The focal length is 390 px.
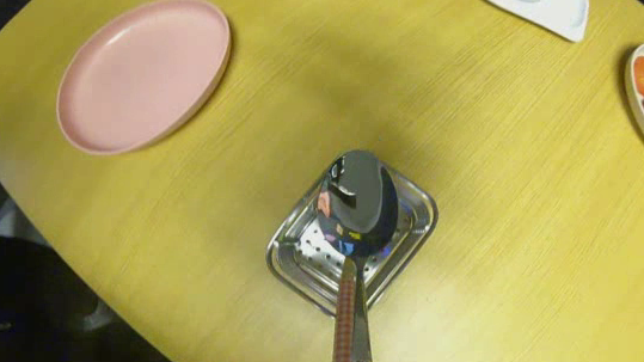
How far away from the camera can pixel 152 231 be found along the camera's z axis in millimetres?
354

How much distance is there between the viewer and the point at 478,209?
32.4cm

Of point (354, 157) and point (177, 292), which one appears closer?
point (354, 157)

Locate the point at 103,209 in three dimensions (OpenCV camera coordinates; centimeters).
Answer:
(-22.8, 1.9, 36.6)

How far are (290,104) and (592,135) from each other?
0.968ft

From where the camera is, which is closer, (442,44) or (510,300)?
(510,300)

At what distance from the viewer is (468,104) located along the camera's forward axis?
34.6cm

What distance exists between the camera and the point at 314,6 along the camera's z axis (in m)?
0.390

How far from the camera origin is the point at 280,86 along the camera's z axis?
0.370 metres

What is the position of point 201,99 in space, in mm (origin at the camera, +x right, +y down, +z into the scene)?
(-111, -91, 348)

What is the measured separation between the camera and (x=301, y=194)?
344 millimetres

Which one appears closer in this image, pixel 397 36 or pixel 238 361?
pixel 238 361

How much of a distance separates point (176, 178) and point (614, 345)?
0.477 m

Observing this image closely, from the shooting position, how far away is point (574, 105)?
33.6 centimetres

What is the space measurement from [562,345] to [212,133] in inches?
16.06

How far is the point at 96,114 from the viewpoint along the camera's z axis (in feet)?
1.243

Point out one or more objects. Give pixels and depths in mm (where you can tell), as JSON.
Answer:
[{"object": "table", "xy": [502, 231], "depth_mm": 318}, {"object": "metal cutlery holder", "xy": [406, 240]}, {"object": "pink plate", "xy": [145, 74], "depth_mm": 384}]

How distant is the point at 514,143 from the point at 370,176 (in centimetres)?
21.1
